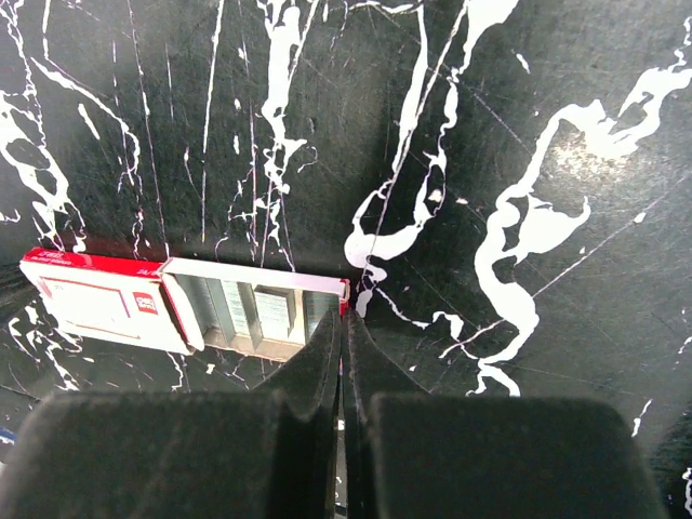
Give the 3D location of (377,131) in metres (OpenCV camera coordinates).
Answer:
(0.008, -0.035, 0.112)

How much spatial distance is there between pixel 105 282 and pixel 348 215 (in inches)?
3.97

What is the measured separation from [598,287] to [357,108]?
0.08 metres

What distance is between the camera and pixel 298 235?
0.14 meters

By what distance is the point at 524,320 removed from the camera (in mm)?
134

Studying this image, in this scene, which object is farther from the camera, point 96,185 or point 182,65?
point 96,185

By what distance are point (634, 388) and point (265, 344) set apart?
13.1 cm

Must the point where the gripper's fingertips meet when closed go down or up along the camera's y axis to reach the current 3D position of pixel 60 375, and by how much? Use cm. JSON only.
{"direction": "down", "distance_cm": 4.5}

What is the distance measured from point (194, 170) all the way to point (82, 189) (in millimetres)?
51

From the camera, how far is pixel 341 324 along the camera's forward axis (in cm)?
13.0

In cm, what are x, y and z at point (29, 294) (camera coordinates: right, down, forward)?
(-13.6, 1.3, 18.0)

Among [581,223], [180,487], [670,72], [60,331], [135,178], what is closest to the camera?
[180,487]

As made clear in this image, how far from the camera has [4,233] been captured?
7.08 inches

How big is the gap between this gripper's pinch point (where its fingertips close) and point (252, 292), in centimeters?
3.4

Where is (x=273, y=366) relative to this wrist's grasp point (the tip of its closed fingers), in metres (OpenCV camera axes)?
(-0.030, 0.024, 0.033)

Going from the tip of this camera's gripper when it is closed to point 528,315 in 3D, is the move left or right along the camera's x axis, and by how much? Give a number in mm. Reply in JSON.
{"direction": "right", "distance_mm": 58}

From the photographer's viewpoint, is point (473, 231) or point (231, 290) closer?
point (473, 231)

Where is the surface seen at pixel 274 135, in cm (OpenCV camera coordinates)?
(-2.1, -3.6, 12.0)

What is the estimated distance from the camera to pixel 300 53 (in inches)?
4.16

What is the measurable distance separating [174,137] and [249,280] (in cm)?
5.2

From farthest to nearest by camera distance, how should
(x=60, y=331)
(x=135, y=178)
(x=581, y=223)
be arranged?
(x=60, y=331)
(x=135, y=178)
(x=581, y=223)

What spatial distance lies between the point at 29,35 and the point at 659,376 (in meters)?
0.22

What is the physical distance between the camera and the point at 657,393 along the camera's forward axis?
0.445 feet

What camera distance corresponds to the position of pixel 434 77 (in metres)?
0.10

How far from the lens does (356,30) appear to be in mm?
99

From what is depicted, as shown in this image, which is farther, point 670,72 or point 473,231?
point 473,231

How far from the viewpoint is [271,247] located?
14.4 cm
